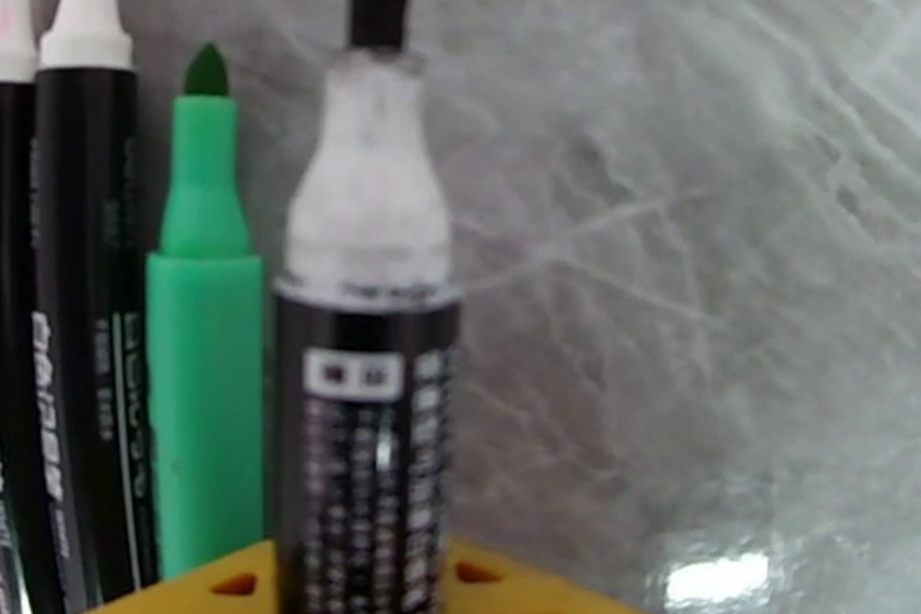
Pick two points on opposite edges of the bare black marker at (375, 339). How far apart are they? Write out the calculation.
Physical size ≈ 1.4 cm
Edges: (273, 338), (457, 341)
Size in the image = √((457 - 273)² + (341 - 338)²) = 184 px
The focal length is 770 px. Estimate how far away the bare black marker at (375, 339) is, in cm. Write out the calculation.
Depth = focal length · physical size / size in the image = 770 · 1.4 / 184 = 5.9 cm
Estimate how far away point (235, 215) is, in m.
0.09
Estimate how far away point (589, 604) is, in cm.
6.9
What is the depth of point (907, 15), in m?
0.08
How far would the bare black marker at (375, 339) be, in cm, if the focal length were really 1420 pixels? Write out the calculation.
Depth = focal length · physical size / size in the image = 1420 · 1.4 / 184 = 10.8 cm
